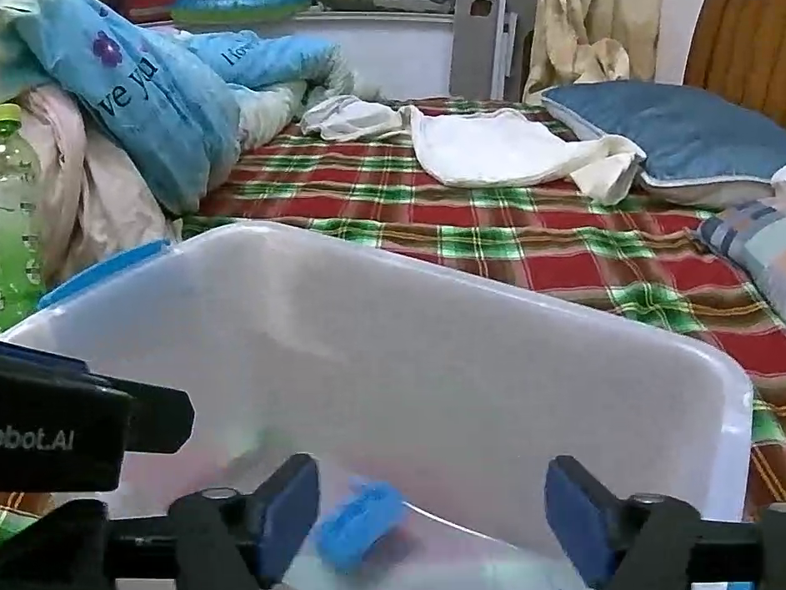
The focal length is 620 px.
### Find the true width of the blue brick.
2.8 cm

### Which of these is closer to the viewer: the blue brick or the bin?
the bin

